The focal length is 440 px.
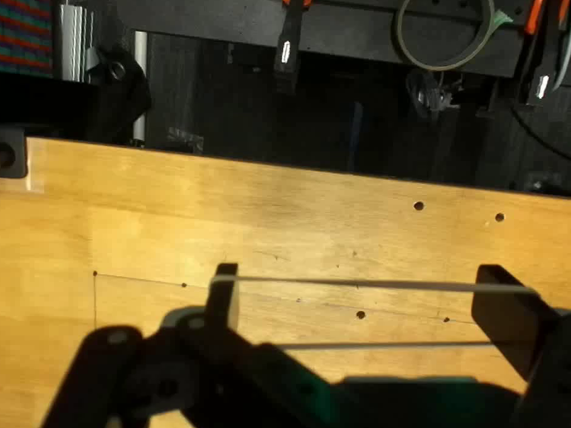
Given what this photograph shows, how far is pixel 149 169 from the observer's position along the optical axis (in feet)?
1.521

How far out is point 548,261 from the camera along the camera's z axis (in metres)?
0.458

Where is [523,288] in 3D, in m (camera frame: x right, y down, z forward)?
(0.072, 0.023, 0.137)

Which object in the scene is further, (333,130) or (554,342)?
(333,130)

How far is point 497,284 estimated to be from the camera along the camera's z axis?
0.476 feet

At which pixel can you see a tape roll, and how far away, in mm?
[441, 62], 430 mm

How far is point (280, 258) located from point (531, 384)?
391 mm

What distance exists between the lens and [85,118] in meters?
1.200

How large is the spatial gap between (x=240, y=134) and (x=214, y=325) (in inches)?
49.59

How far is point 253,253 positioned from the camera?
476 mm

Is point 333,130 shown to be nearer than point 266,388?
No

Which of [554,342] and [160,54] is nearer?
[554,342]

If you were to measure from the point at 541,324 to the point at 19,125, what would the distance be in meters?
0.510

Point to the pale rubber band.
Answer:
(382, 284)

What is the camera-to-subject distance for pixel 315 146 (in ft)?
4.369

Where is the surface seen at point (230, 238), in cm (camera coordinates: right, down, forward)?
(-5.9, 2.6, 47.4)

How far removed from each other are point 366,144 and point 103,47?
806mm

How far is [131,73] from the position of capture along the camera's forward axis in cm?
126.3

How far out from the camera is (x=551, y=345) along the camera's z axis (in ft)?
0.328
